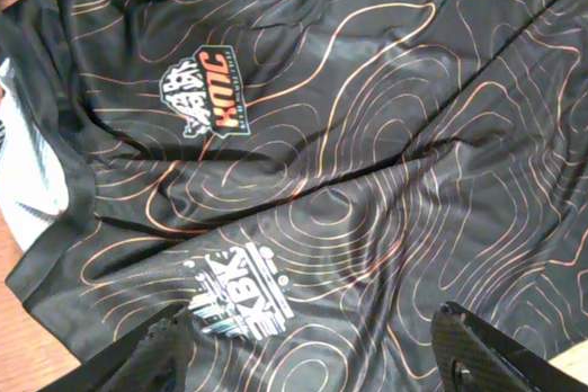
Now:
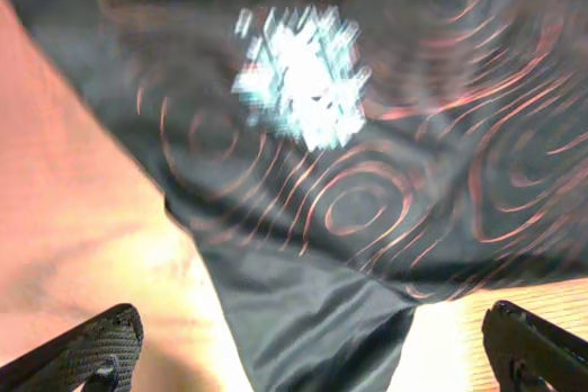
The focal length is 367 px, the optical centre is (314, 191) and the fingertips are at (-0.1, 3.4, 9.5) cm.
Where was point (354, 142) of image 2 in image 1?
[292, 327]
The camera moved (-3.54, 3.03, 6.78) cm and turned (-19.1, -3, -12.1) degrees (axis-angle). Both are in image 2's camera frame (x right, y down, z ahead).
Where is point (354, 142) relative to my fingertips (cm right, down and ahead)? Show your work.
Same point in image 1: (292, 327)
Lens distortion: small
Corrected for the turn = (292, 327) rotated by (19.1, 3, 12.1) degrees = (298, 194)
Shift in x = 298 - 354 = -56 px
Pixels from centre = 298 - 314 = -16 px
Depth = (focal length * move right - pixels from centre * move ahead) / shift = (367 * (-3.54) - (-16) * 6.78) / (-56) = (-1299.18 - (-108.48)) / (-56) = -1190.7 / (-56) = 21.3 cm
Right of the camera = (x - centre x) * depth / focal length = (354 - 314) * 21.3 / 367 = 2.3 cm
Down from the camera = (y - centre y) * depth / focal length = (142 - 191) * 21.3 / 367 = -2.8 cm
From the fingertips = (right, down, depth) - fingertips = (2.3, -2.8, 21.3) - (-0.1, 3.4, 9.5) = (2.4, -6.2, 11.8) cm
Between the fingers? no
